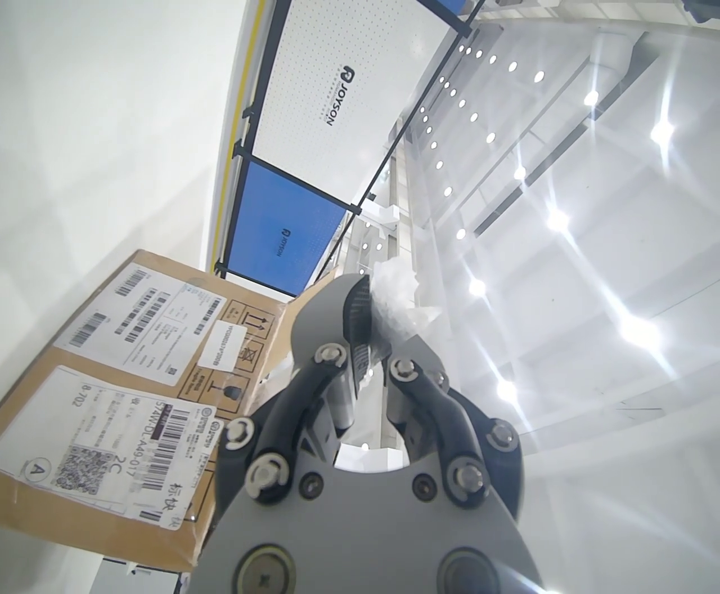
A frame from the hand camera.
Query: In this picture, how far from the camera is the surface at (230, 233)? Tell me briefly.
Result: Its depth is about 9.2 ft.
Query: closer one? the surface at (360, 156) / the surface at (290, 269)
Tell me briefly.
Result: Pretty sure it's the surface at (360, 156).
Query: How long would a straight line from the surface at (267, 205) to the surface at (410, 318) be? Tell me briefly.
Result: Estimated: 9.1 ft.
